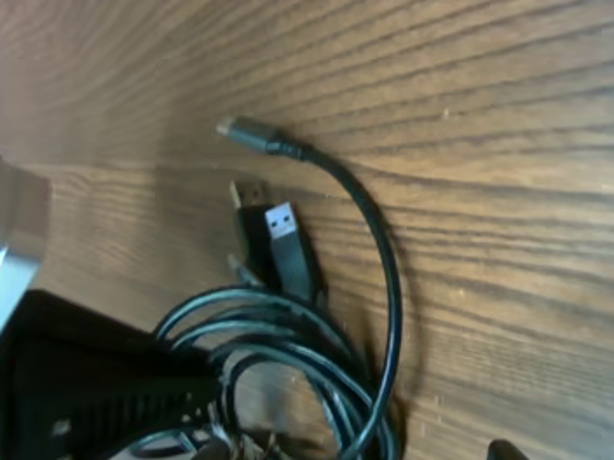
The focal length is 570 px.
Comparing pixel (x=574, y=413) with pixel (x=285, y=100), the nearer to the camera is pixel (x=574, y=413).
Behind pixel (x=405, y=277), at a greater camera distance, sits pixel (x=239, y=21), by 2.1 inches.
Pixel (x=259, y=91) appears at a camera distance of 9.6 inches.
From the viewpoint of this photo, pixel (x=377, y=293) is 8.1 inches away.
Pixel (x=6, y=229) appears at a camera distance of 6.0 inches.
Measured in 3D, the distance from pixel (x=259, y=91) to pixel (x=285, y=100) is 0.7 inches.
